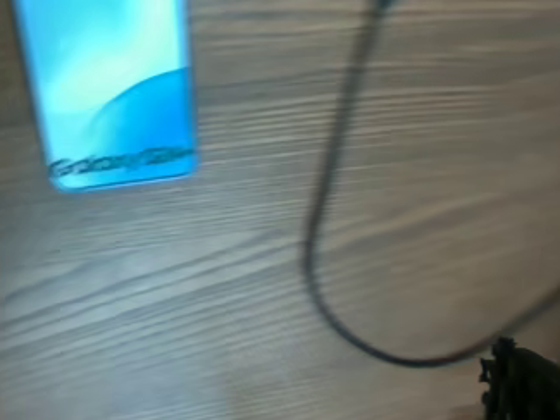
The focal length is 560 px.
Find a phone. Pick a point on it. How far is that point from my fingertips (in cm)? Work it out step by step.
Where the fingertips would meet: at (221, 371), depth ≈ 9.5 cm
Phone: at (97, 18), depth ≈ 25.4 cm
Forward = object depth − fingertip depth = 25.4 − 9.5 = 15.9 cm
Right of the fingertips ≈ -5.8 cm
Down from the fingertips ≈ -10.4 cm
Distance = √(forward² + right² + down²) = √(15.9² + (-5.8)² + (-10.4)²) = 19.9 cm
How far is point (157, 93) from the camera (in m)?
0.27
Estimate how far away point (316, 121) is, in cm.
30.6
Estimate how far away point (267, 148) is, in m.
0.31
